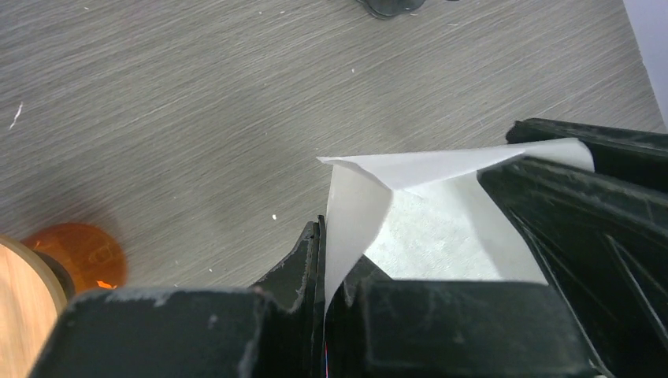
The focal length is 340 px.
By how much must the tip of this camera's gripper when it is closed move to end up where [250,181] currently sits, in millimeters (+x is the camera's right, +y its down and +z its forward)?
(-81, -27, 192)

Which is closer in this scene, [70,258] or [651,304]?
[651,304]

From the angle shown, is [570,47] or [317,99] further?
[570,47]

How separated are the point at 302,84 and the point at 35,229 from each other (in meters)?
0.280

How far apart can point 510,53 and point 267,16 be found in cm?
28.5

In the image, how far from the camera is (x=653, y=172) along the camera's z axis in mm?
95

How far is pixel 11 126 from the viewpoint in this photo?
0.968 ft

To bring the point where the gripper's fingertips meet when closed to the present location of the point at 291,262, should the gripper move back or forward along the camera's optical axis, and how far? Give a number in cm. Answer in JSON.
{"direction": "back", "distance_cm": 5.3}

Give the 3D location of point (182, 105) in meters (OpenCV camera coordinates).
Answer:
(-0.146, -0.081, 0.325)

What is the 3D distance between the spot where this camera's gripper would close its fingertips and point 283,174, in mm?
207

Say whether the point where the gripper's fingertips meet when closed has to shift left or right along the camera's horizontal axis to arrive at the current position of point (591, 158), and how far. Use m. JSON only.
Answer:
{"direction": "right", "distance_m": 0.083}

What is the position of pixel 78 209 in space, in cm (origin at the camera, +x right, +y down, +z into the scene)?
(-23.4, 1.8, 30.8)

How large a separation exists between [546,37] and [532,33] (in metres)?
0.020

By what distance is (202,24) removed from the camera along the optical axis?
327mm

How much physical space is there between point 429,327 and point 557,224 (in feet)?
0.313

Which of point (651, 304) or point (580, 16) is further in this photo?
point (580, 16)

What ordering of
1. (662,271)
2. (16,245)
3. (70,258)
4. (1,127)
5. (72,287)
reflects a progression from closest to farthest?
(662,271)
(16,245)
(72,287)
(70,258)
(1,127)

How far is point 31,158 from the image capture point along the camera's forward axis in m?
0.299

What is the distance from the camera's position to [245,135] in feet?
1.111

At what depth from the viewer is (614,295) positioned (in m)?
0.102

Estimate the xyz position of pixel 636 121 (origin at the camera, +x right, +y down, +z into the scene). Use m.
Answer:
(0.402, -0.091, 0.447)

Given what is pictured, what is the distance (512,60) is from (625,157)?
0.361 m

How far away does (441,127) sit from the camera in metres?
0.385

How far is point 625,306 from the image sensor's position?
0.331 feet

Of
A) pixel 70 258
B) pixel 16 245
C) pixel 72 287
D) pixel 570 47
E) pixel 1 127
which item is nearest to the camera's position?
pixel 16 245

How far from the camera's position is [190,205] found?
1.080ft

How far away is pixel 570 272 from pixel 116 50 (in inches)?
14.85
